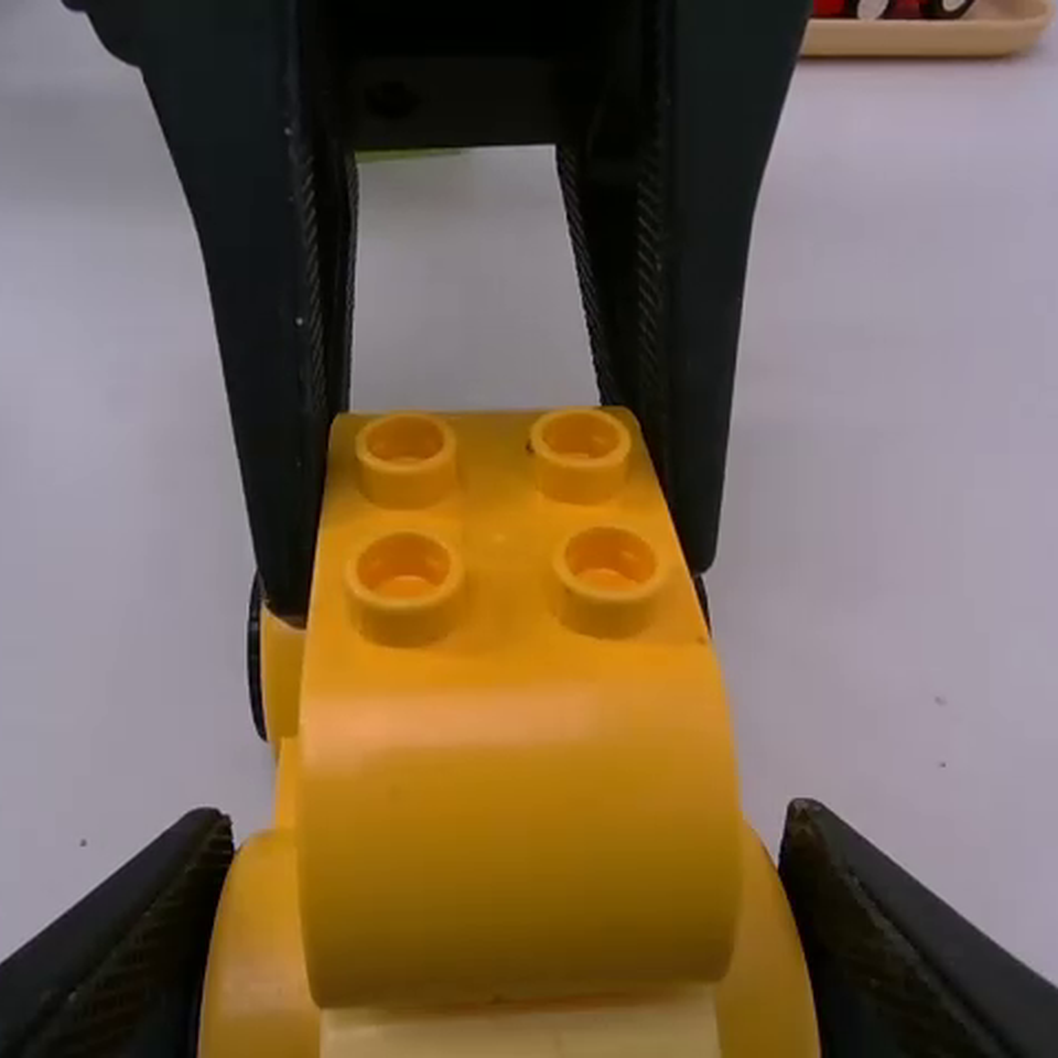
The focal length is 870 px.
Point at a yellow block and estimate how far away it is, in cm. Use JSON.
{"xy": [519, 814], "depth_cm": 6.4}
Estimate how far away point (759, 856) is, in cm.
8.3
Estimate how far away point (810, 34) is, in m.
0.34
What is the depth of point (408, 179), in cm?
25.9
